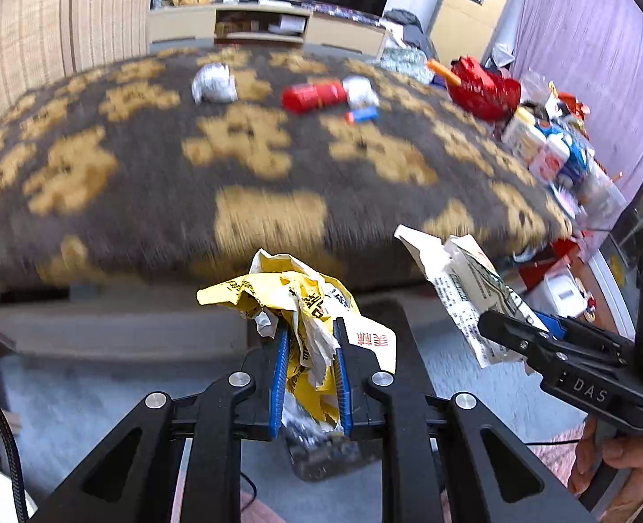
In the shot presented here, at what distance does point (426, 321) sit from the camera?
624mm

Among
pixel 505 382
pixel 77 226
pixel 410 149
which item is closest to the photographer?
pixel 77 226

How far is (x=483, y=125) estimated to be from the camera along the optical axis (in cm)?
51.2

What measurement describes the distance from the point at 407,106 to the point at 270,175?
0.321m

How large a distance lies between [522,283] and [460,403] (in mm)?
932

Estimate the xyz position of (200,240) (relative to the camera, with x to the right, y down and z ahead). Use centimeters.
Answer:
(-7.9, -1.3, 16.6)

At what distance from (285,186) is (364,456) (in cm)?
28.2

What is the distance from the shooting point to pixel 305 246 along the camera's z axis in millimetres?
195

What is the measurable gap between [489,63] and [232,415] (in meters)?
2.355

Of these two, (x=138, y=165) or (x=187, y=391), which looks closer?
(x=138, y=165)

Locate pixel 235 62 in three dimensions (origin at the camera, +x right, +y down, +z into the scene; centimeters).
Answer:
(-14.9, -35.1, 37.3)

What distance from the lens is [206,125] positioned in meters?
0.233

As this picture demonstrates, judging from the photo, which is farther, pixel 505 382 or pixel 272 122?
pixel 505 382

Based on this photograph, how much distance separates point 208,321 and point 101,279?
184mm

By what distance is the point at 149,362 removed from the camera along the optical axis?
0.426 m

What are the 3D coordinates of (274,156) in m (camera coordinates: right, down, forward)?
(-0.040, -0.090, 0.222)

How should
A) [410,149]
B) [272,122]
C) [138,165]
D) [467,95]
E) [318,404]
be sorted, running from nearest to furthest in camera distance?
1. [318,404]
2. [138,165]
3. [272,122]
4. [410,149]
5. [467,95]

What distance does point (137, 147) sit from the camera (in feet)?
0.640

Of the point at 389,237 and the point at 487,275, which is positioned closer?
the point at 487,275

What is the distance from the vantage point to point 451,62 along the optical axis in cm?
140.9

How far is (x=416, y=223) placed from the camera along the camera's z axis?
0.222 m

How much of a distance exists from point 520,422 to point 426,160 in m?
0.736

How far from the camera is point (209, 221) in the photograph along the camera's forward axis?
170mm
